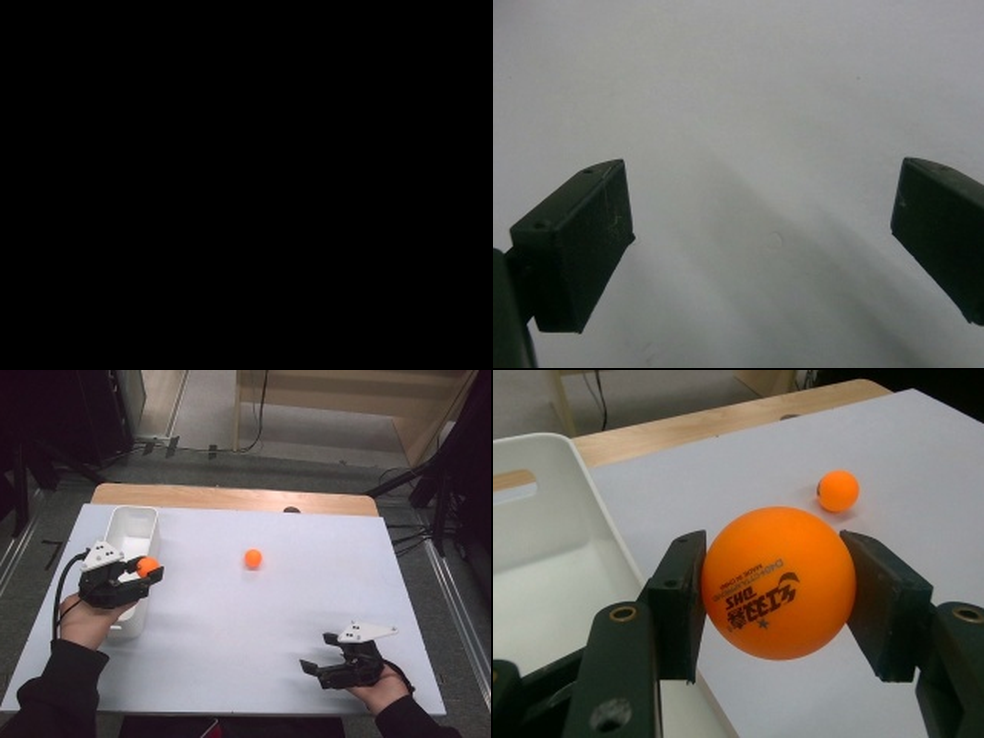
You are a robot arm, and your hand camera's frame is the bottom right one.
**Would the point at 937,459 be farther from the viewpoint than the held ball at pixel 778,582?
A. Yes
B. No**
A

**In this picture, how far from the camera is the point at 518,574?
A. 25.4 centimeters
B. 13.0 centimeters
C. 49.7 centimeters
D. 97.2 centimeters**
A

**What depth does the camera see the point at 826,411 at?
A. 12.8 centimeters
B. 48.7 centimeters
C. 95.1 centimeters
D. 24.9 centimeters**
B

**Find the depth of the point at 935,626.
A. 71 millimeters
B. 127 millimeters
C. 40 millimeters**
A

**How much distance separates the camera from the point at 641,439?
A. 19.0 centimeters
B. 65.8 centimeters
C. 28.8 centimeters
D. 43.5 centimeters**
D

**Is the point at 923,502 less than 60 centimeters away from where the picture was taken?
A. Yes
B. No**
A

